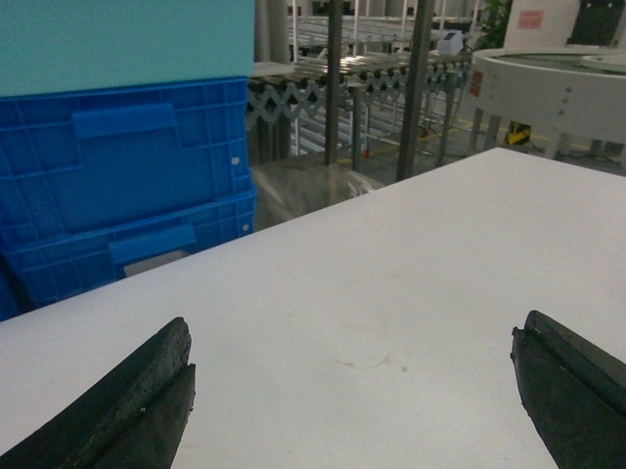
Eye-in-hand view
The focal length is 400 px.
How much should the hand move in the plane normal to the approach direction to point right at the mint-green bin at pixel column 128, row 44 (cm)?
left 20.8cm and up 4.1cm
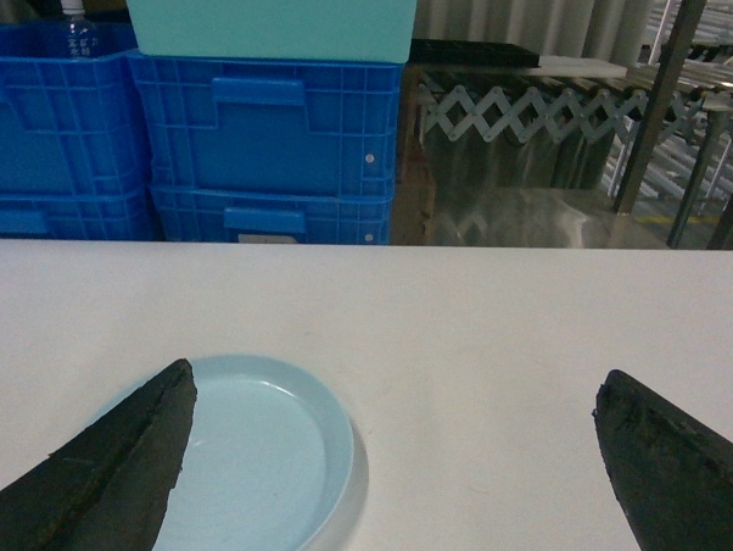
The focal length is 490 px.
How much should the hand move in the plane normal to the approach direction to point right at the tray at pixel column 266, row 449 (cm)?
left 7.0cm and down 20.4cm
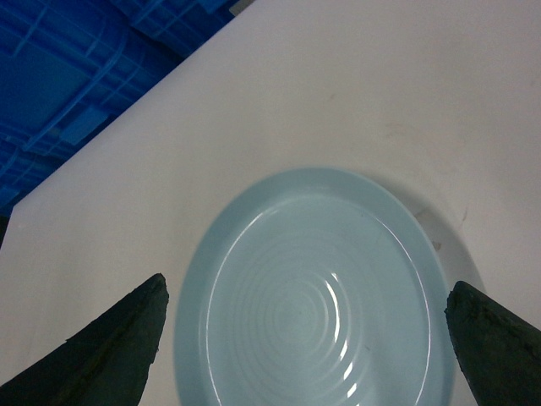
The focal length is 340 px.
How much should the hand move in the plane normal to the approach direction to point right at the tray (cm)?
right 1.2cm and down 7.4cm
